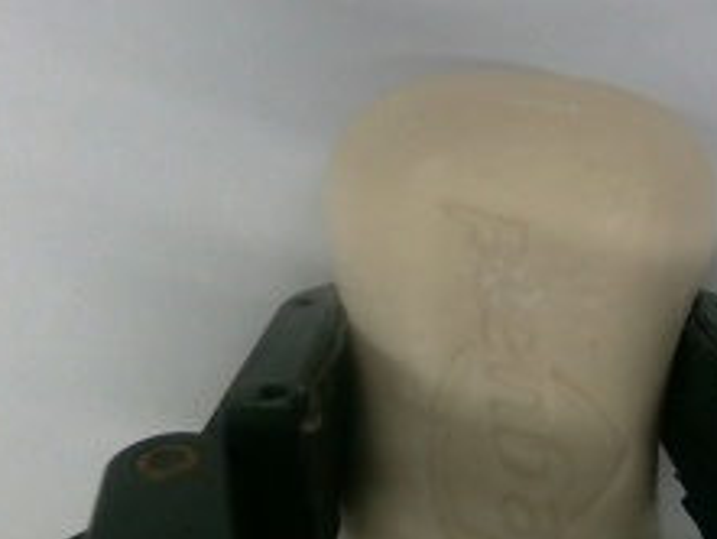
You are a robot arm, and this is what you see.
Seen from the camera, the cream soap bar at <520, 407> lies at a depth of 71 millimeters.
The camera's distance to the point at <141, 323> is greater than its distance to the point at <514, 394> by 46 millimeters.
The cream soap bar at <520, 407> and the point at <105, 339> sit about 73 millimeters from each other.
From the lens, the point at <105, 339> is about 117 millimeters away.
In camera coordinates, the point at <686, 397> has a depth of 78 millimeters.
